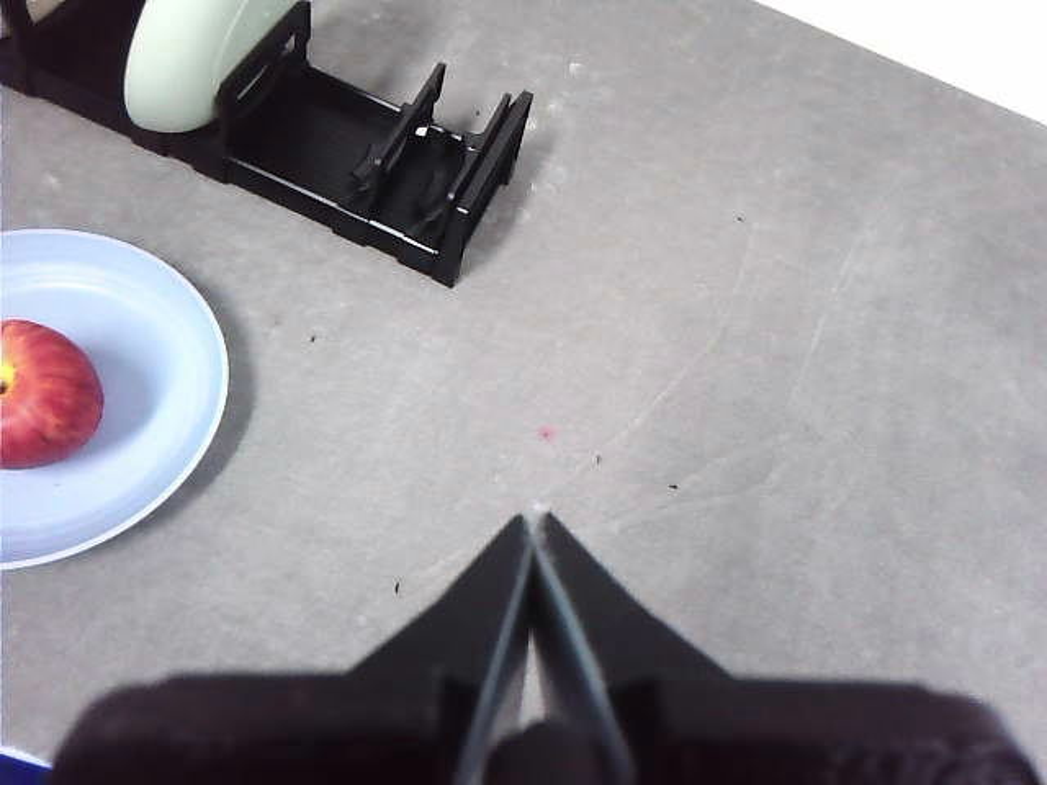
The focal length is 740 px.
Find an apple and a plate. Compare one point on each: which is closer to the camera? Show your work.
Apple: pixel (48, 394), depth ≈ 35.6 cm
Plate: pixel (149, 362), depth ≈ 43.7 cm
Depths: 35.6 < 43.7
Answer: apple
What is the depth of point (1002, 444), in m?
0.564
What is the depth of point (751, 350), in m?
0.549
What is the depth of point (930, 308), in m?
0.609
